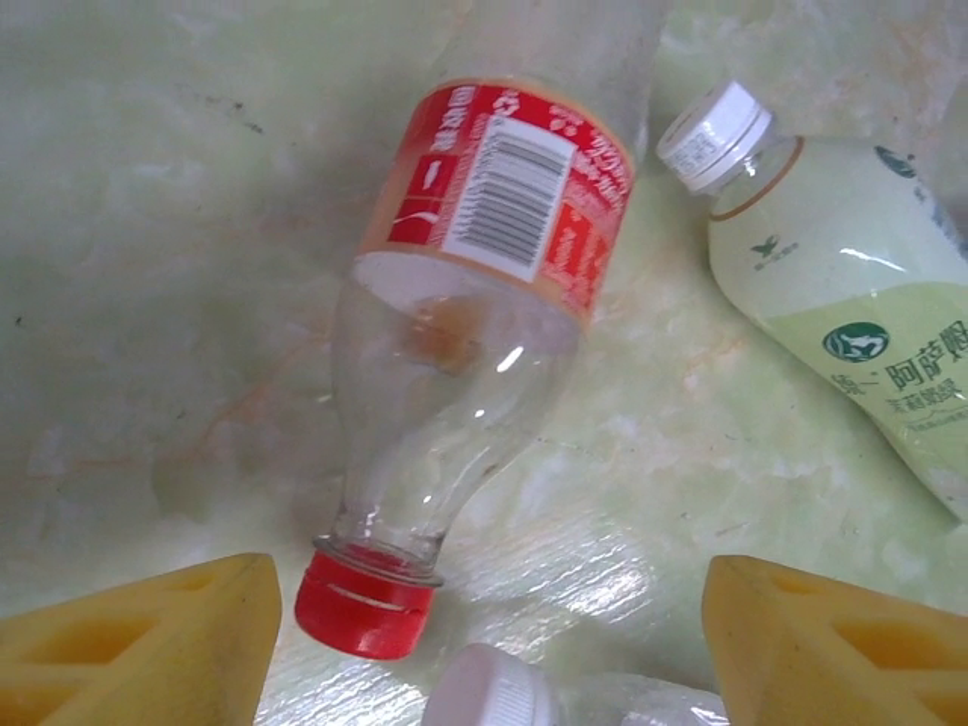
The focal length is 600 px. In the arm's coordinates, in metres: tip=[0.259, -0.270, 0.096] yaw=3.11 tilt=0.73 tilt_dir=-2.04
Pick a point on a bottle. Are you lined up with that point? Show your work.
Bottle: at (835, 250)
Going straight down, the gripper lands at: (422, 515)
Offset right in the image ≈ 0.114 m
Offset up in the image ≈ 0.073 m
Image right, in the arm's axes = (cos(yaw), sin(yaw)) = (cos(3.11), sin(3.11)) = (-1.000, 0.032)
Image up, in the arm's axes = (-sin(yaw), cos(yaw)) = (-0.032, -1.000)
Move = offset right · image right + offset up · image up = 0.114 · (-1.000, 0.032) + 0.073 · (-0.032, -1.000) = (-0.116, -0.069) m
New position = tip + move = (0.259, -0.270) + (-0.116, -0.069) = (0.143, -0.339) m
Distance to move = √((-0.116)² + (-0.069)²) = 0.135 m
Lined up (within 0.02 m)? 0.135 ≥ 0.02, so no
